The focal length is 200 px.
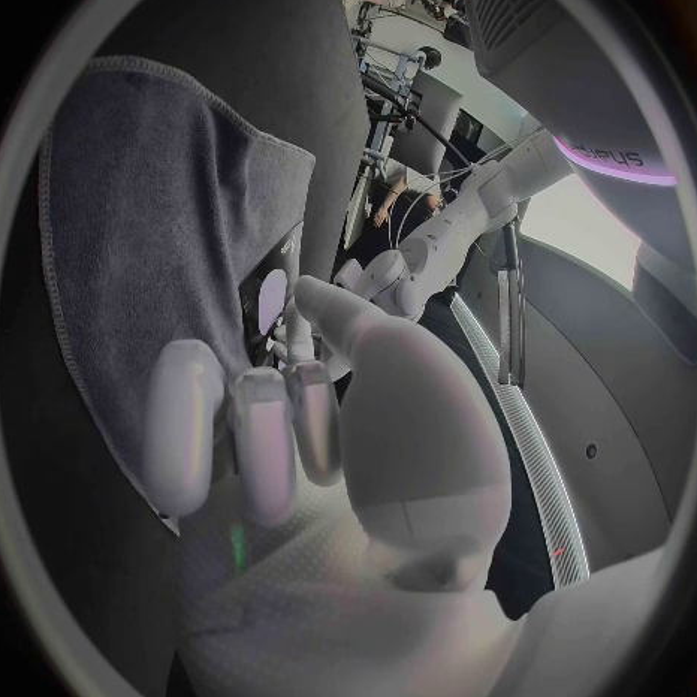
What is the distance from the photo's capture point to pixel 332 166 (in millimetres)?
335

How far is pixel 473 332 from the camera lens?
7.518 ft

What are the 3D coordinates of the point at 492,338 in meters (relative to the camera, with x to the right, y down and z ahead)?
(1.674, -0.095, 1.981)

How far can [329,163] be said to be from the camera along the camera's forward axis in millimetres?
315

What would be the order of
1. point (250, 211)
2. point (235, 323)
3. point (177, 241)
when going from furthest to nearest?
1. point (235, 323)
2. point (250, 211)
3. point (177, 241)

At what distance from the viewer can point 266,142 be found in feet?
0.444

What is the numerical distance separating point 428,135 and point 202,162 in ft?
4.882

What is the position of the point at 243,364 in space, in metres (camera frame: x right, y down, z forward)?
(-0.137, 0.016, 0.240)

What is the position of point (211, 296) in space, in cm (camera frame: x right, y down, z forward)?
(-11.5, -3.5, 14.3)

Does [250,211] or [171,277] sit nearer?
[171,277]

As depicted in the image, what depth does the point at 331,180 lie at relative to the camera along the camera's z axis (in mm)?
357

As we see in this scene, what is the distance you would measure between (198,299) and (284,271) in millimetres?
176

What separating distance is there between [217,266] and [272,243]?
4.07 inches

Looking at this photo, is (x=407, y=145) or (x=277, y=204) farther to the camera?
(x=407, y=145)

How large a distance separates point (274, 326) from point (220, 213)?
0.668 feet

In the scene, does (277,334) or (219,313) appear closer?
(219,313)

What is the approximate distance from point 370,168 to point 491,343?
6.361 feet

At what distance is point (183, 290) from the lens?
0.109 meters

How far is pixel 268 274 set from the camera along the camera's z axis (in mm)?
241

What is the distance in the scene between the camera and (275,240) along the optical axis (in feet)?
0.753

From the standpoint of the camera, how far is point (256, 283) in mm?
219

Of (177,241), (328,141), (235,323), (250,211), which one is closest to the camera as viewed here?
(177,241)
